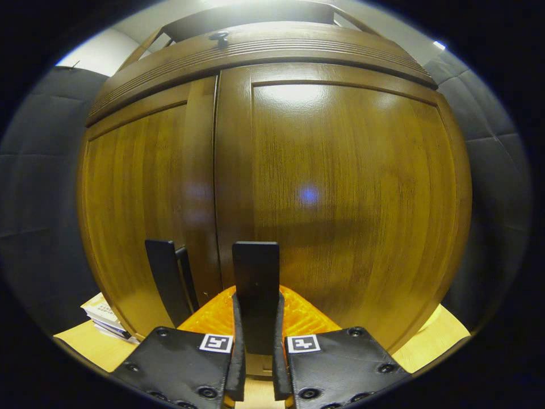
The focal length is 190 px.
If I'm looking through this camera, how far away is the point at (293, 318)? 82 mm
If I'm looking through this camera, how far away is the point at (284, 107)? 123 mm
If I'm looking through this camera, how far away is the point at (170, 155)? 131 mm
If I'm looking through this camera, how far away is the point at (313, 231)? 130 mm
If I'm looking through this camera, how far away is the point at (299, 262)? 133 mm
